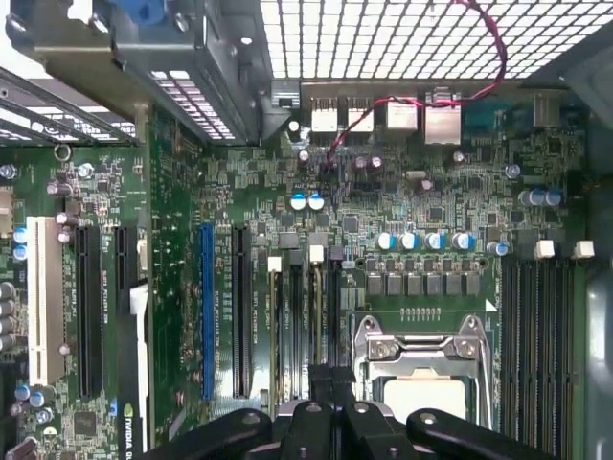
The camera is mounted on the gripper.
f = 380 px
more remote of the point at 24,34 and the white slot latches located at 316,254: white slot latches located at 316,254
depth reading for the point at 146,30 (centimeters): 9
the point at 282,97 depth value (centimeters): 18
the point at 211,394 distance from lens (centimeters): 20
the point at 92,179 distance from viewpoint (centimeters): 20
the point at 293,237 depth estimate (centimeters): 20
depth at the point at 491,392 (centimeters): 20
